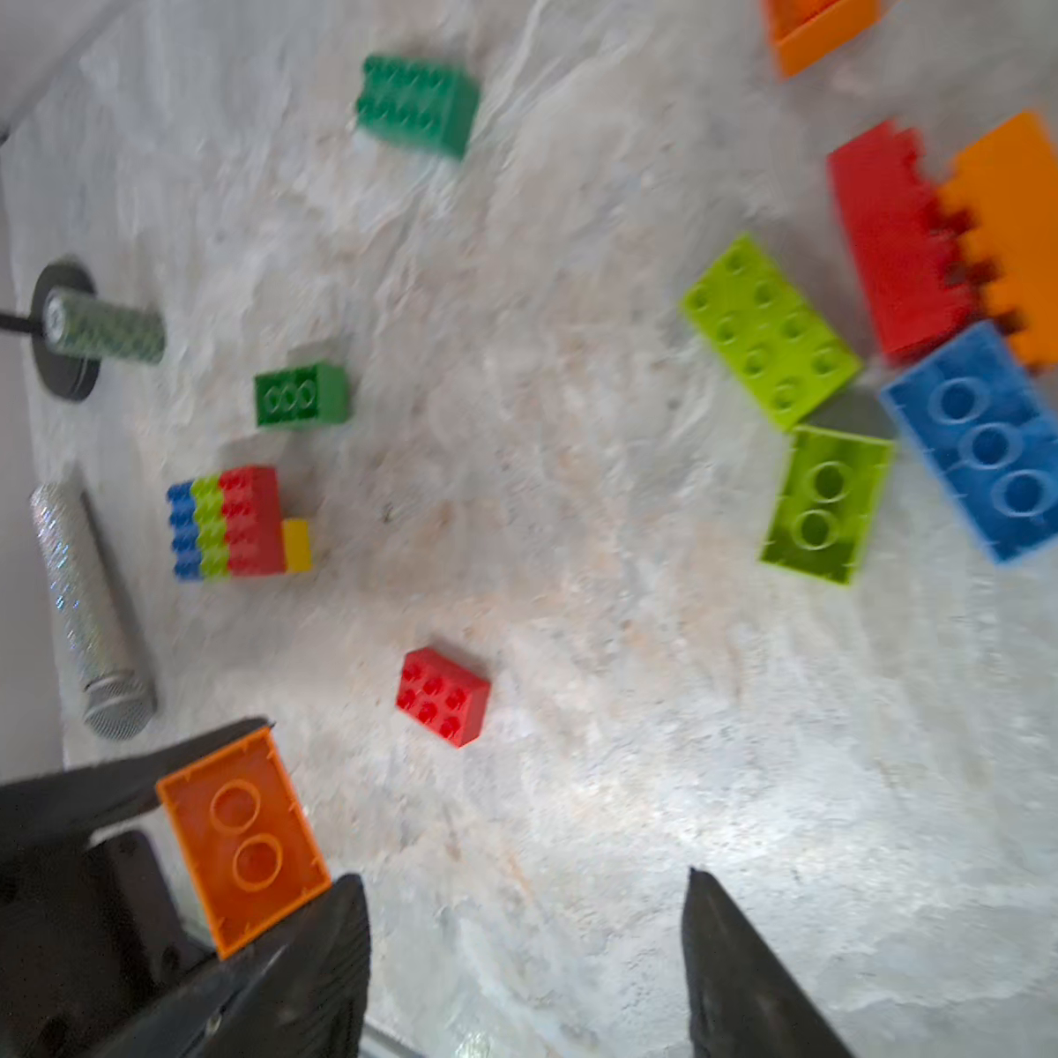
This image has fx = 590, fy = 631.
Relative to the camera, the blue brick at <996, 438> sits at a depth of 0.18 metres.
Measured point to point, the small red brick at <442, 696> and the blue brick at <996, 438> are 0.26 metres apart.
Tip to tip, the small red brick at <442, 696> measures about 0.05 metres.
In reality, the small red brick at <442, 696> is 0.04 metres wide.
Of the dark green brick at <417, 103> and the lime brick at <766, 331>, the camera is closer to the lime brick.
